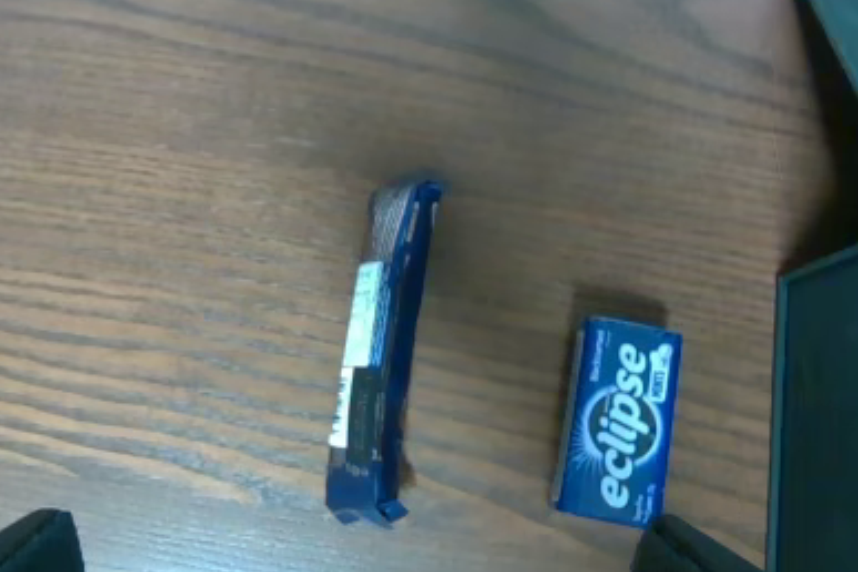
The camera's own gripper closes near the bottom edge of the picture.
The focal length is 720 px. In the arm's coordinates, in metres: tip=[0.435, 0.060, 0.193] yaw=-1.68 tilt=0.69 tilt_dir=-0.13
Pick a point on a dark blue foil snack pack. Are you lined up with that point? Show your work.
Dark blue foil snack pack: pixel (369, 426)
Spot straight below the gripper: (335, 496)
Offset right in the picture ≈ 0.012 m
Offset up in the picture ≈ 0.025 m
Picture right, in the arm's axes = (cos(yaw), sin(yaw)) = (cos(-1.68), sin(-1.68)) = (-0.109, -0.994)
Picture up, in the arm's axes = (-sin(yaw), cos(yaw)) = (0.994, -0.109)
Move = offset right × picture right + offset up × picture up = 0.012 × (-0.109, -0.994) + 0.025 × (0.994, -0.109) = (0.024, -0.015) m
New position = tip + move = (0.435, 0.060) + (0.024, -0.015) = (0.459, 0.045) m
Distance to move = √(0.024² + (-0.015)²) = 0.028 m
Lined up (within 0.02 m)? 0.028 ≥ 0.02, so no
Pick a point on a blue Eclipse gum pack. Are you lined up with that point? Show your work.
Blue Eclipse gum pack: pixel (608, 482)
Spot straight below the gripper: (335, 496)
Offset right in the picture ≈ 0.102 m
Offset up in the picture ≈ 0.006 m
Picture right, in the arm's axes = (cos(yaw), sin(yaw)) = (cos(-1.68), sin(-1.68)) = (-0.109, -0.994)
Picture up, in the arm's axes = (-sin(yaw), cos(yaw)) = (0.994, -0.109)
Move = offset right × picture right + offset up × picture up = 0.102 × (-0.109, -0.994) + 0.006 × (0.994, -0.109) = (-0.005, -0.102) m
New position = tip + move = (0.435, 0.060) + (-0.005, -0.102) = (0.430, -0.042) m
Distance to move = √((-0.005)² + (-0.102)²) = 0.102 m
Lined up (within 0.02 m)? 0.102 ≥ 0.02, so no
